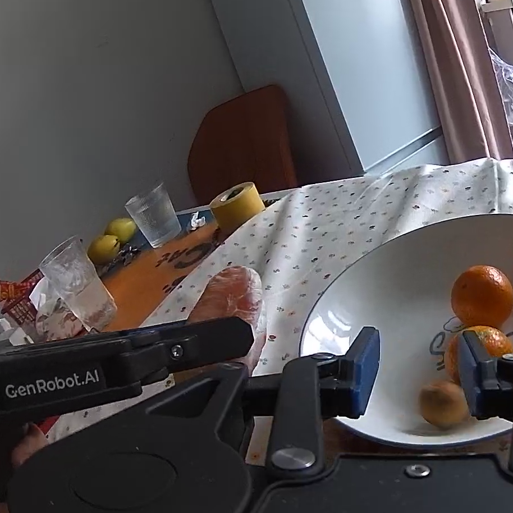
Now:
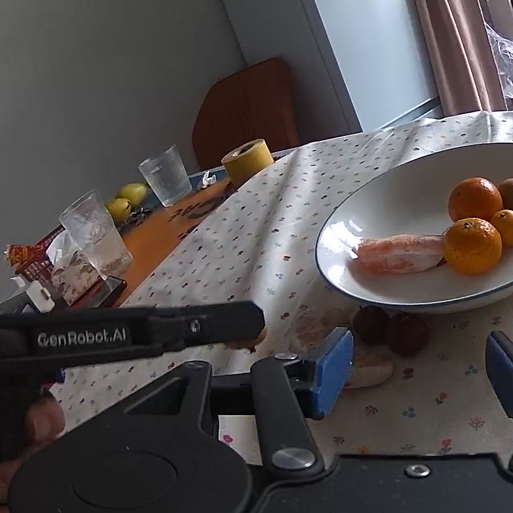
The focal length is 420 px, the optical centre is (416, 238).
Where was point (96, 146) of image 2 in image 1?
[89, 172]
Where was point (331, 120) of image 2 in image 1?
[329, 151]
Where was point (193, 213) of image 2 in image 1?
[180, 260]
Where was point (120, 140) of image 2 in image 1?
[113, 166]
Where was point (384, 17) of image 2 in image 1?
[384, 44]
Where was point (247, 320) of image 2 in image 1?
moved
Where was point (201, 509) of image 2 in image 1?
on the gripper
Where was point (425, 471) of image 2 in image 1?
on the gripper
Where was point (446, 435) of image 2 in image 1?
out of view
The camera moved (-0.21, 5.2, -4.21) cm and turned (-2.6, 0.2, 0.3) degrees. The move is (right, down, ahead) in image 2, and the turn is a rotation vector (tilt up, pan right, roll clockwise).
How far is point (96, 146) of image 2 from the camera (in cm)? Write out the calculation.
In image 1: (89, 172)
Lens distortion: too large to triangulate
Depth ≈ 103.9 cm
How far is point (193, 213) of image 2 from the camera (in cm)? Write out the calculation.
In image 1: (180, 260)
Lens distortion: too large to triangulate
Depth ≈ 61.4 cm
